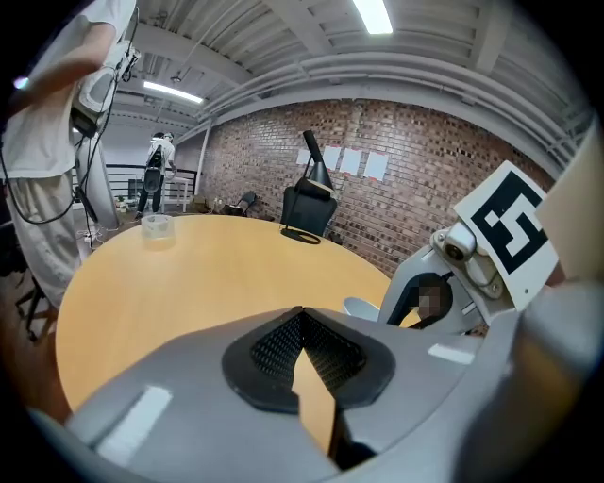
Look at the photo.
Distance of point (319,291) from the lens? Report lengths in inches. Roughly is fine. The depth is 14 in.
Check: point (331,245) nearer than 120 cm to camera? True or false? true
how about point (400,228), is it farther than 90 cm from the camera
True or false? true
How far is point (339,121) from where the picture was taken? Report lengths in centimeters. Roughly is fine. Estimated at 147 cm.
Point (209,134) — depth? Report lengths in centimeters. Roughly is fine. Roughly 313 cm.
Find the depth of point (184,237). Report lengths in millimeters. 405 mm from the camera.
